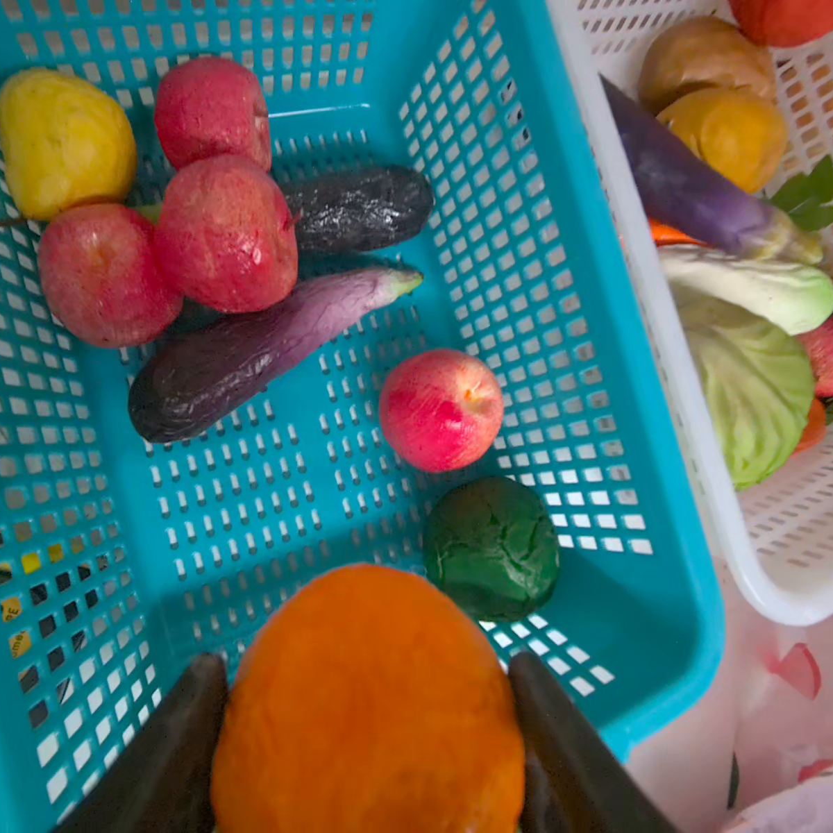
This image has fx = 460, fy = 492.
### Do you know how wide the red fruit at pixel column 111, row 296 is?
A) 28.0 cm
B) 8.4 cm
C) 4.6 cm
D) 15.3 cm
C

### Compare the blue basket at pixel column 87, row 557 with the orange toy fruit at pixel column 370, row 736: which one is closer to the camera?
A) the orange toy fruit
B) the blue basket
A

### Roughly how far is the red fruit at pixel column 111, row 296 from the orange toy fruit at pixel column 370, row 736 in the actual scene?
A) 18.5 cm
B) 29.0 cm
A

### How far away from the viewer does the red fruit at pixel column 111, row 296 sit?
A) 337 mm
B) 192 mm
B

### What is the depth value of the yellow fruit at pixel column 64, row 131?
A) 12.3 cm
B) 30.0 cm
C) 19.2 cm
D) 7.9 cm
C

